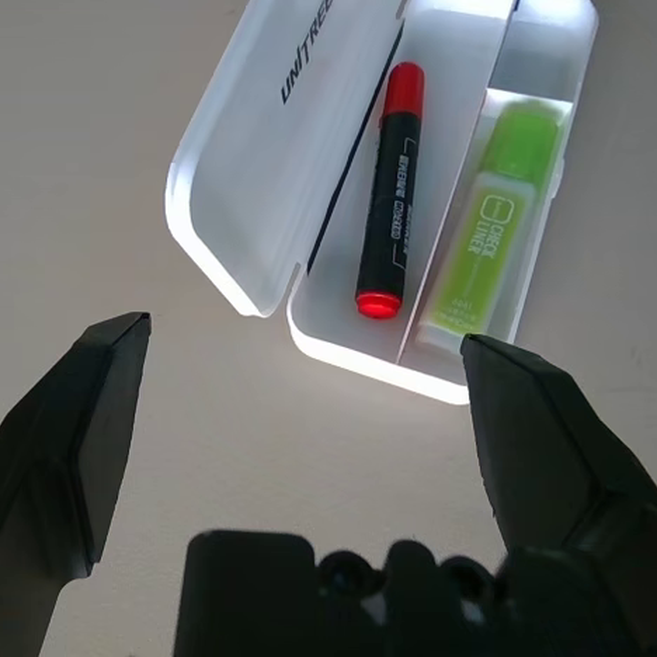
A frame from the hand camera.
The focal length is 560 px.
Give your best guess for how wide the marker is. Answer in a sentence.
Measured across, the marker comes to 1.7 centimeters.

